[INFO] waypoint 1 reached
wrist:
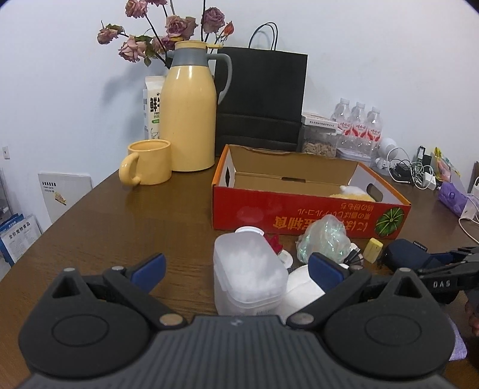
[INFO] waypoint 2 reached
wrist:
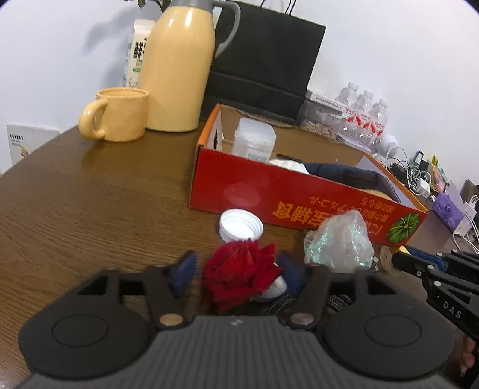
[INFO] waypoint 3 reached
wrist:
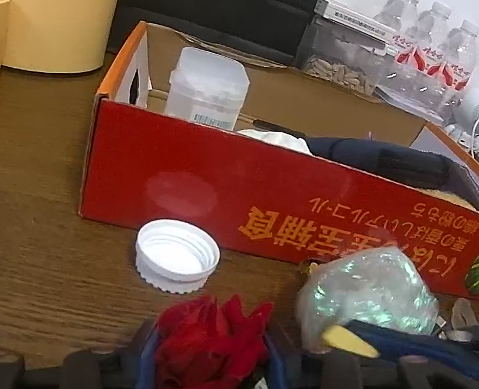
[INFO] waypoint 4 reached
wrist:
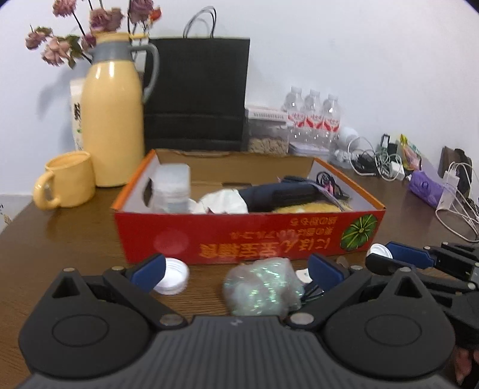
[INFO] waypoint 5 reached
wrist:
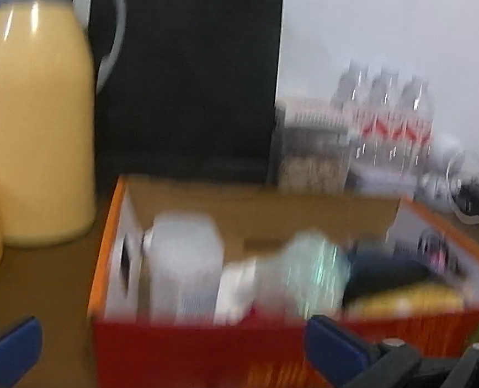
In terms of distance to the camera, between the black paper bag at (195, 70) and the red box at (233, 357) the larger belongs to the black paper bag.
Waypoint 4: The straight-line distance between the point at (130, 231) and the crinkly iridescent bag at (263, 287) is 13.7 cm.
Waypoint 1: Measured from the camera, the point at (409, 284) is 7.0 cm away.
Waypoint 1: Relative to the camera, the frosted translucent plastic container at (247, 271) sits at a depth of 14.9 cm.
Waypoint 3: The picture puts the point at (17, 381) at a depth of 8.1 cm.
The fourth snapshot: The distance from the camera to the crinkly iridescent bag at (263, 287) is 16.0 cm.
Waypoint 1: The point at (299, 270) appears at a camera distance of 22.0 cm.
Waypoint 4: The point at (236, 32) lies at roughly 50.6 cm from the camera.
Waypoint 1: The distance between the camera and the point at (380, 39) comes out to 51.2 cm.
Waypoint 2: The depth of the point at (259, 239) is 21.7 cm.
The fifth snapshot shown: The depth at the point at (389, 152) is 66.6 cm.
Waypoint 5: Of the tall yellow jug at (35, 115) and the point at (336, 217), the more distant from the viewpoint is the point at (336, 217).
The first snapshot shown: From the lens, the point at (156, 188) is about 42.6 cm away.
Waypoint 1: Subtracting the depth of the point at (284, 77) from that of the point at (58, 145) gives 22.7 cm.
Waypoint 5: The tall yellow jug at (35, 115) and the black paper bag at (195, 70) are 22.7 cm apart.
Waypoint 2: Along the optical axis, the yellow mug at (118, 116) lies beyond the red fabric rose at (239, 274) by 16.6 cm.
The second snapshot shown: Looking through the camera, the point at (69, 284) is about 12.0 cm away.
